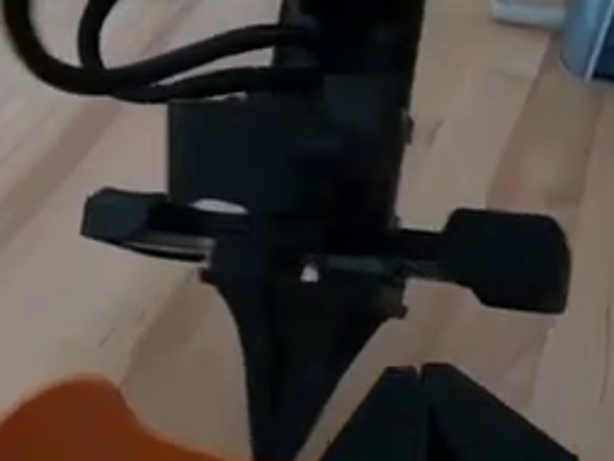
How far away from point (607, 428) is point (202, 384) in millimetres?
185

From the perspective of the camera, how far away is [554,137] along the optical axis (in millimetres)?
473

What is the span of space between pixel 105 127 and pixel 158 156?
5.1 centimetres

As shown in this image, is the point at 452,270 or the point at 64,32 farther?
the point at 64,32

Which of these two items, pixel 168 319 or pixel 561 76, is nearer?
pixel 168 319

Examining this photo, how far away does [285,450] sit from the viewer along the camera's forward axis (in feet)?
0.945

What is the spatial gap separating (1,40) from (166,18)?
126 mm

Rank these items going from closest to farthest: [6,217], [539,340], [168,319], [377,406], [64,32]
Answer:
1. [377,406]
2. [539,340]
3. [168,319]
4. [6,217]
5. [64,32]

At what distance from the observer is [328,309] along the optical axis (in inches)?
10.99

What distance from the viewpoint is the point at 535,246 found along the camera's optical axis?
25.1cm

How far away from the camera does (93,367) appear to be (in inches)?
15.13

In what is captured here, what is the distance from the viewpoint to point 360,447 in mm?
78

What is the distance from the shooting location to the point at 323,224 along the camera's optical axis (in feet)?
0.908

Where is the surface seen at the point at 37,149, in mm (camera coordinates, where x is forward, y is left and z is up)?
(510, 171, 51)

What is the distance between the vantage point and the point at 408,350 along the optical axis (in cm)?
37.3

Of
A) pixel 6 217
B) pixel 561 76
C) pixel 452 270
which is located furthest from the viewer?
pixel 561 76

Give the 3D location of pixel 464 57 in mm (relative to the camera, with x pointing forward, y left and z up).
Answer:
(539, -108, 118)

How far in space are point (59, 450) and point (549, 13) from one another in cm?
43.3

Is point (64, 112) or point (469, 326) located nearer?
point (469, 326)

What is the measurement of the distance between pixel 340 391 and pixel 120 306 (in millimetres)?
127

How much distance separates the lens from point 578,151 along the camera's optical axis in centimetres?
46.2

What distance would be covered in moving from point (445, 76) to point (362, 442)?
0.471m

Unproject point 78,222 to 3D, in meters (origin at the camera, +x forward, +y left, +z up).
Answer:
(0.460, 0.131, 0.004)
